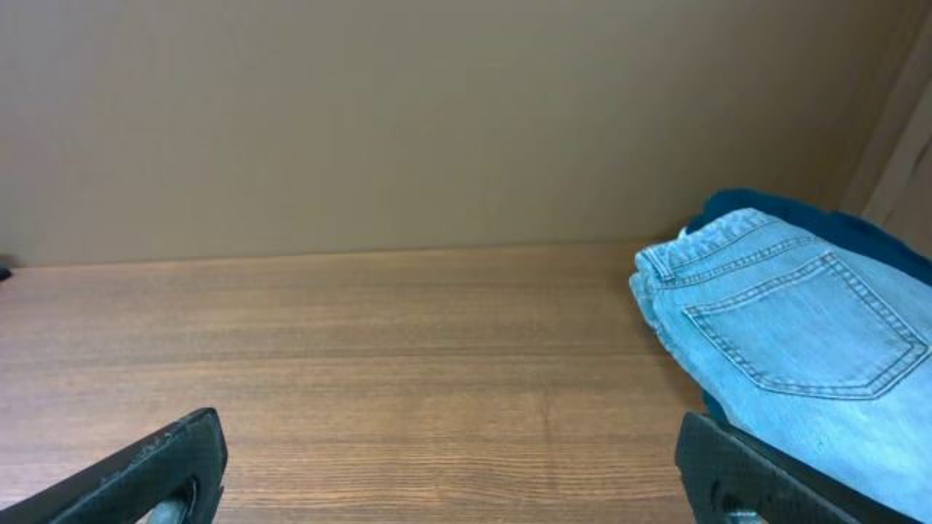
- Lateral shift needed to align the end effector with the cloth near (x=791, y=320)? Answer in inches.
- Right 10.5 in.
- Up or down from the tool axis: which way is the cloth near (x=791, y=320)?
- Down.
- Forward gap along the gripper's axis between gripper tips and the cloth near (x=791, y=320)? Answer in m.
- ~0.256 m.
